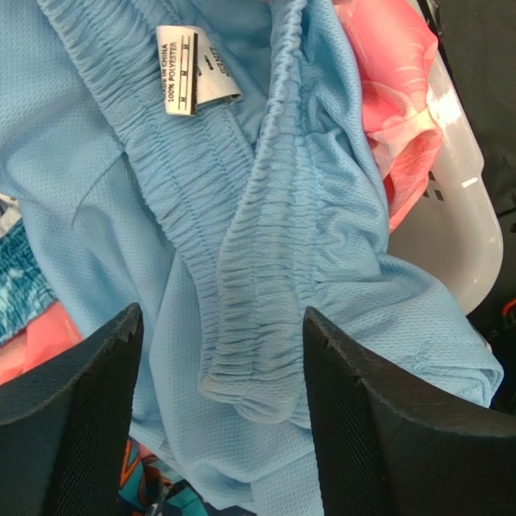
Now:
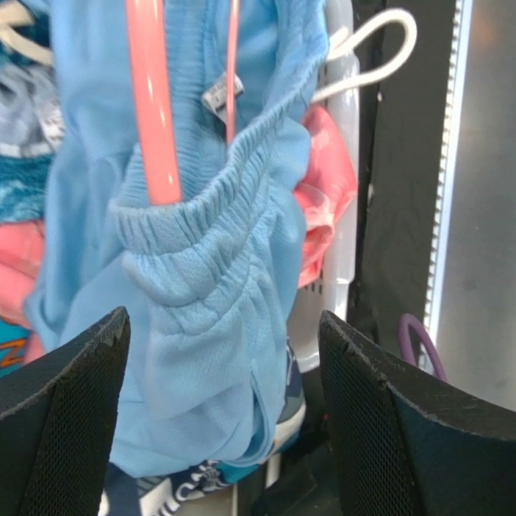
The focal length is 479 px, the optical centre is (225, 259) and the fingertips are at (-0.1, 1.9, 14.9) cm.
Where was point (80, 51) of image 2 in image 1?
out of view
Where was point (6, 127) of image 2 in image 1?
out of view
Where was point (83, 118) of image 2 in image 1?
[22, 175]
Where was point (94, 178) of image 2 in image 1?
[84, 233]
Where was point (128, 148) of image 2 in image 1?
[103, 168]
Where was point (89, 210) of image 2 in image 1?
[103, 267]
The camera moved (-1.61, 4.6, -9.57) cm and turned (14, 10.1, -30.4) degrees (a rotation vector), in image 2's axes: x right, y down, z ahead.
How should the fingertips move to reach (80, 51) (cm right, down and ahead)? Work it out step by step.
In image 1: out of view, so can't triangulate
Estimated depth ≈ 26.1 cm
Right of the camera ≈ -8.0 cm
Down from the camera ≈ -11.5 cm
From the fingertips = (right, down, depth) − fingertips = (-8.0, -11.5, 26.1) − (-0.1, 1.9, 14.9) = (-7.9, -13.4, 11.2) cm
Would closing now pinch that exact spot? no
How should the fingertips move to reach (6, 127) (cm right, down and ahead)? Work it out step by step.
In image 1: out of view, so can't triangulate
Estimated depth ≈ 31.9 cm
Right of the camera ≈ -14.7 cm
Down from the camera ≈ -8.9 cm
From the fingertips = (right, down, depth) − fingertips = (-14.7, -8.9, 31.9) − (-0.1, 1.9, 14.9) = (-14.6, -10.8, 17.0) cm
Would closing now pinch that exact spot? no
